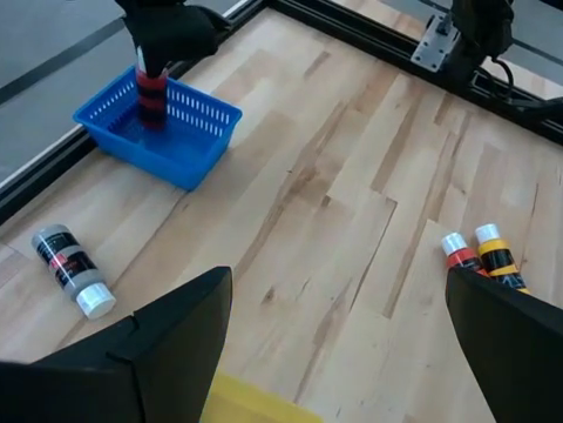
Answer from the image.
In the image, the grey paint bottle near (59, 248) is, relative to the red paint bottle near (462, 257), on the left.
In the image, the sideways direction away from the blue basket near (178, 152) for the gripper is right.
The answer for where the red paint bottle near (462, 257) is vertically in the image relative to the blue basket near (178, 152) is down.
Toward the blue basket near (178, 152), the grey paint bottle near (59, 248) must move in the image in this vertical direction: up.
